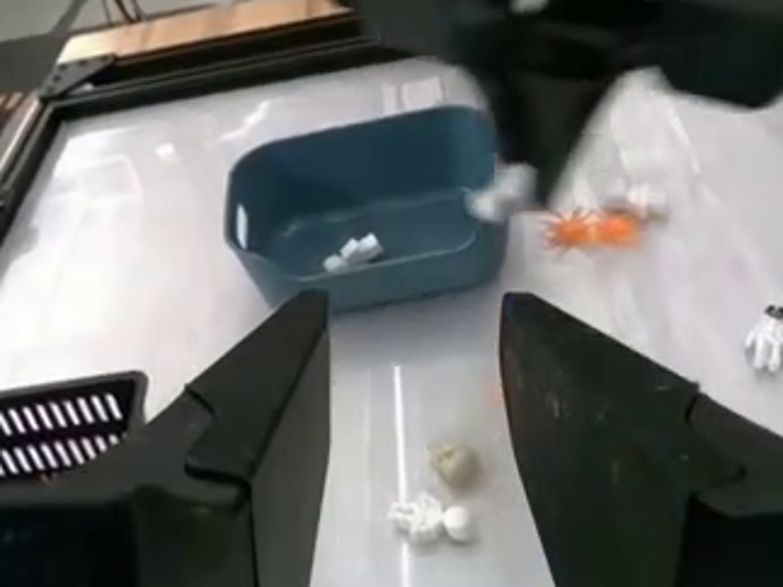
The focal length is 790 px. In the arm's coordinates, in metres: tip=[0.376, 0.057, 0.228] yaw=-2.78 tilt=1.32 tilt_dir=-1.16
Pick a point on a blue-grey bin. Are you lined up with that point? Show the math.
Blue-grey bin: at (374, 178)
Spot straight below the gripper: below the picture
Error right in the picture ≈ -0.034 m
Error up in the picture ≈ 0.323 m
Picture right, in the arm's axes = (cos(yaw), sin(yaw)) = (cos(-2.78), sin(-2.78)) = (-0.935, -0.354)
Picture up, in the arm's axes = (-sin(yaw), cos(yaw)) = (0.354, -0.935)
Move = error right × picture right + error up × picture up = -0.034 × (-0.935, -0.354) + 0.323 × (0.354, -0.935) = (0.146, -0.290) m
New position = tip + move = (0.376, 0.057) + (0.146, -0.290) = (0.522, -0.233) m
Length of the move = √(0.146² + (-0.290)²) = 0.325 m
Lined up (within 0.02 m)? 0.325 ≥ 0.02, so no
